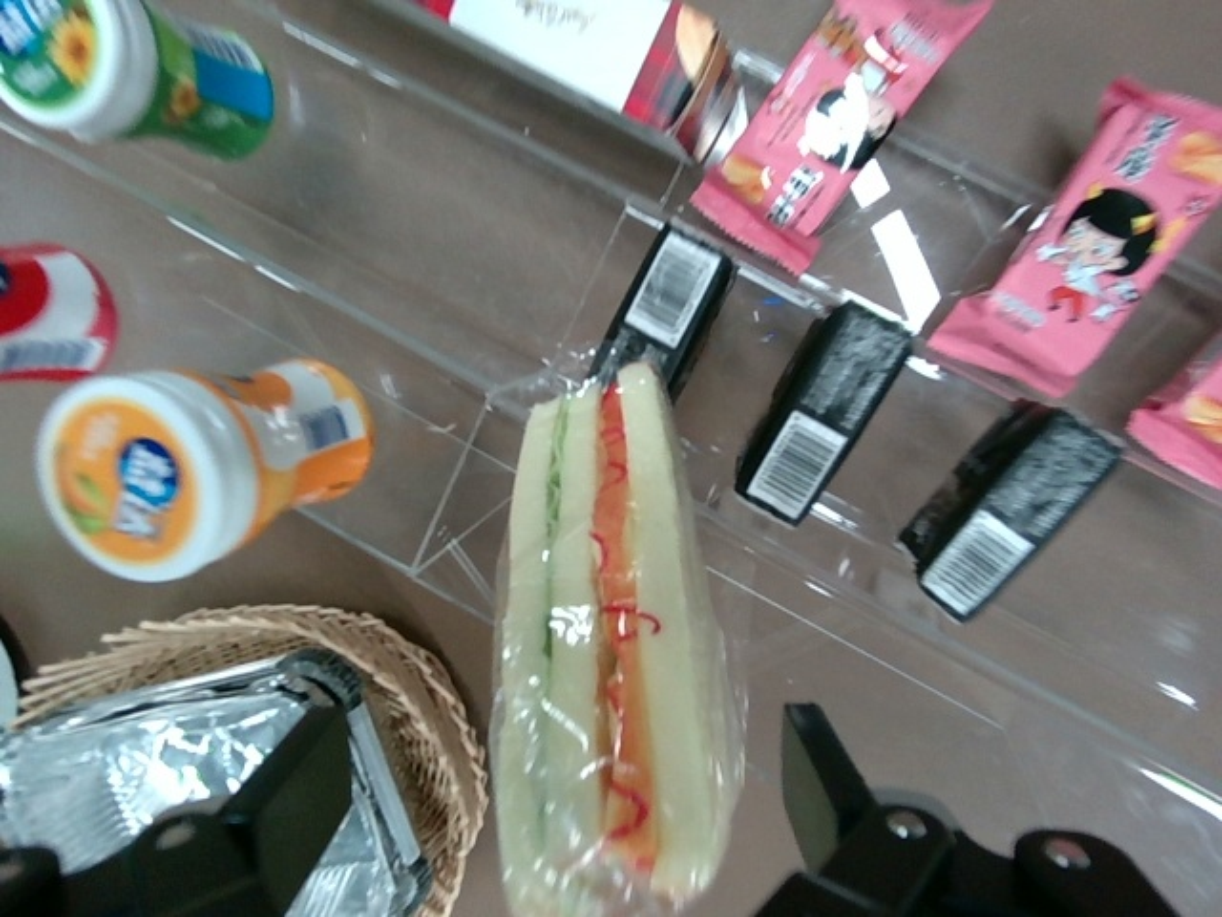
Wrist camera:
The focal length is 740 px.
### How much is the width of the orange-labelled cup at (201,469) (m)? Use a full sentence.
To grasp the orange-labelled cup at (201,469), the gripper must open about 0.05 metres.

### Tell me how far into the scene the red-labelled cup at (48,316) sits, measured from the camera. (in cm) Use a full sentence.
The red-labelled cup at (48,316) has a depth from the camera of 25 centimetres.

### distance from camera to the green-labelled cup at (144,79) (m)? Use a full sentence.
In this image, the depth of the green-labelled cup at (144,79) is roughly 0.24 metres.

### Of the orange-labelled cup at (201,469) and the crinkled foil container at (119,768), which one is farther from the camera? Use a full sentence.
Checking the crinkled foil container at (119,768) against the orange-labelled cup at (201,469), the farther from the camera turns out to be the crinkled foil container.

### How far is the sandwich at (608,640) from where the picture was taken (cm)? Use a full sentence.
The depth of the sandwich at (608,640) is 18 centimetres.

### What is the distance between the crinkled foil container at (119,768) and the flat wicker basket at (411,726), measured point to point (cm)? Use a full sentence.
The real-world distance between the crinkled foil container at (119,768) and the flat wicker basket at (411,726) is approximately 19 centimetres.

